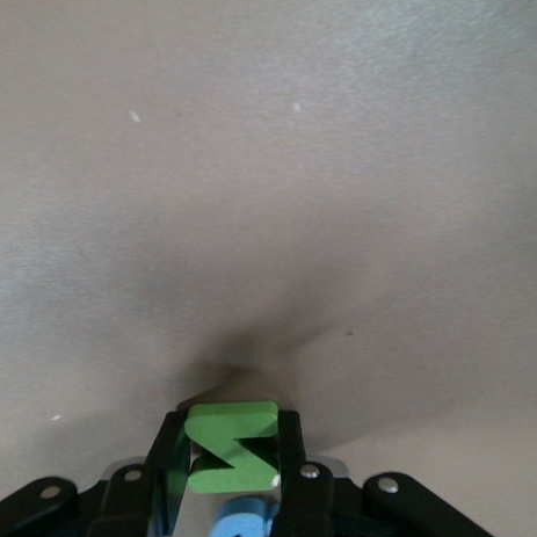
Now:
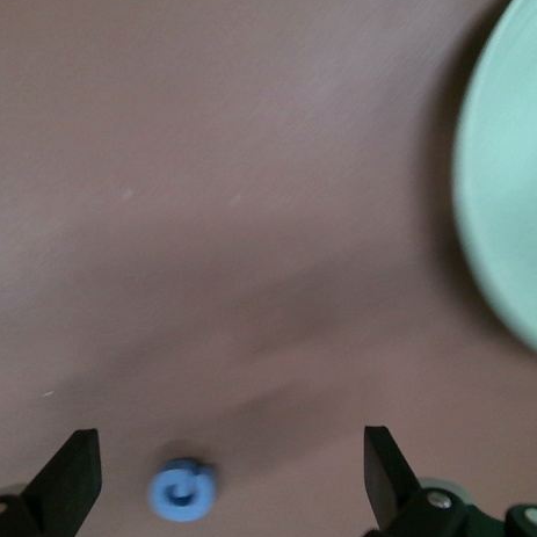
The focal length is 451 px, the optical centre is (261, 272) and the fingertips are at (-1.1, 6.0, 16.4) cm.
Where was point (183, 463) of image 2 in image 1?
[248, 503]
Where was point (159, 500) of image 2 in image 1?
out of view
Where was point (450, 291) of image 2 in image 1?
out of view
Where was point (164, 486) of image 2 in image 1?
out of view
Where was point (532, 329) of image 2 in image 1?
out of view
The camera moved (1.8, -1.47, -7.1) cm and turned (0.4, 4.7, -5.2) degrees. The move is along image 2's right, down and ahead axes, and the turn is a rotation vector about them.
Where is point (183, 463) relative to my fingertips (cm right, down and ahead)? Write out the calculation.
Same point in image 1: (248, 503)
Lens distortion: small
Without the rotation = (248, 503) rotated by (-0.4, -4.7, 5.2) degrees = (189, 505)
Shift in y = 505 - 463 = 42 px
Pixels from centre = 505 - 272 = 233 px
Depth = (focal length * move down - pixels from centre * move ahead) / shift = (451 * (-1.47) - 233 * (-7.1)) / 42 = (-662.97 - (-1654.3)) / 42 = 991.33 / 42 = 23.6 cm
Right of the camera ~ -4.1 cm
Down from the camera ~ 10.1 cm
From the fingertips = (right, down, depth) - fingertips = (-4.1, 10.1, 23.6) - (-1.1, 6.0, 16.4) = (-3.0, 4.1, 7.2) cm
Would the fingertips close on that exact spot? no
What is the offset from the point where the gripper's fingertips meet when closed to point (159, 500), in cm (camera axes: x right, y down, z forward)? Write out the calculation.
Same point in image 1: out of view, so can't triangulate
Depth by eye ~ 23.1 cm
Right of the camera = (x - centre x) * depth / focal length = (159 - 261) * 23.1 / 451 = -5.2 cm
Down from the camera = (y - centre y) * depth / focal length = (500 - 272) * 23.1 / 451 = 11.7 cm
From the fingertips = (right, down, depth) - fingertips = (-5.2, 11.7, 23.1) - (-1.1, 6.0, 16.4) = (-4.1, 5.7, 6.7) cm
Would the fingertips close on that exact spot? no
